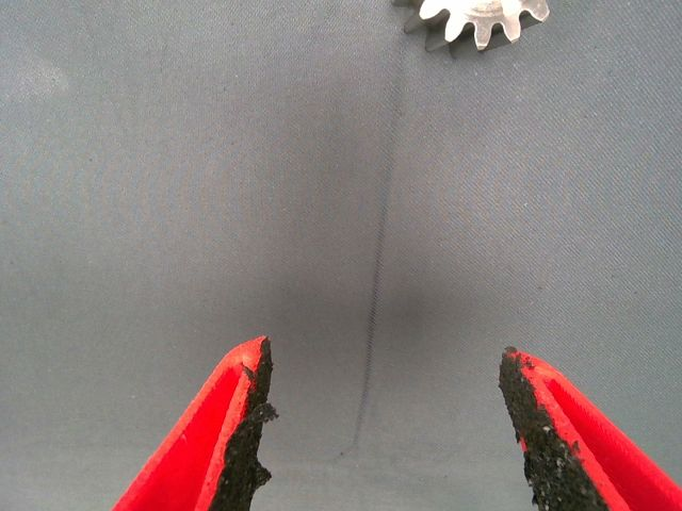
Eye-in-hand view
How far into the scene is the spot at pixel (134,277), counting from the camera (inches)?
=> Its depth is about 7.4 inches.
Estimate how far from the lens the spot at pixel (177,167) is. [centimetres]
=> About 17.0 centimetres from the camera.
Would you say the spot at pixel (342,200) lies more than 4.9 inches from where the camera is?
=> yes
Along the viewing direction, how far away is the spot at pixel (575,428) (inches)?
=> Maybe 2.8 inches.
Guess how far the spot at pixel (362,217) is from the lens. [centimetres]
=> Estimated at 17.9 centimetres.
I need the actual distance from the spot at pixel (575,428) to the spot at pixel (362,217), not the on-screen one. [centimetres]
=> The distance is about 12.2 centimetres.
